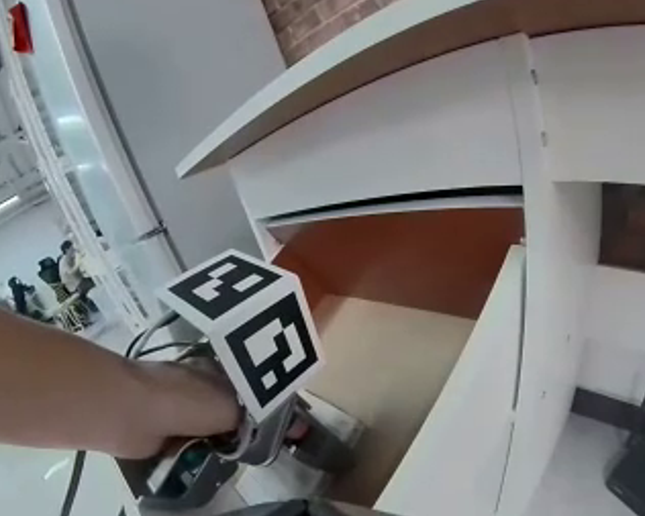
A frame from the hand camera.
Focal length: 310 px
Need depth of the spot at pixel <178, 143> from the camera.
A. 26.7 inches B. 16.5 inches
A
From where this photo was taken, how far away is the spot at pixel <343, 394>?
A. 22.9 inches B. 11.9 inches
B
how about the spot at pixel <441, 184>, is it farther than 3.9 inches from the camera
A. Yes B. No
A
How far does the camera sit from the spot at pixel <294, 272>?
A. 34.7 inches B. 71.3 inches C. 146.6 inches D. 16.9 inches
D
